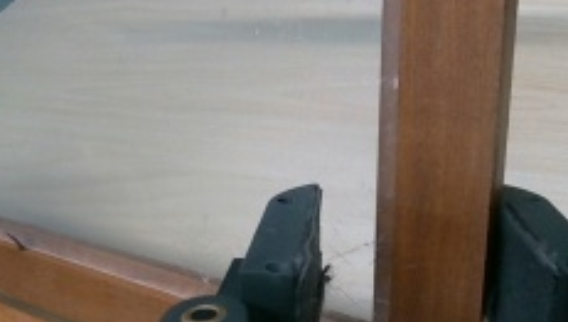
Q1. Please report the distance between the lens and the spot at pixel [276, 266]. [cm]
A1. 7.5 cm

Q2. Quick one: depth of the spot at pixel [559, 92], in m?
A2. 0.211 m

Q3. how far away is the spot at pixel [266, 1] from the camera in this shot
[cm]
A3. 11.4 cm

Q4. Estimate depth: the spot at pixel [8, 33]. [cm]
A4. 20.2 cm

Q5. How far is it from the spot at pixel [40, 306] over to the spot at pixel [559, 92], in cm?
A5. 20.8 cm

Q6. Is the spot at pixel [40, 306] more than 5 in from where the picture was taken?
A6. Yes

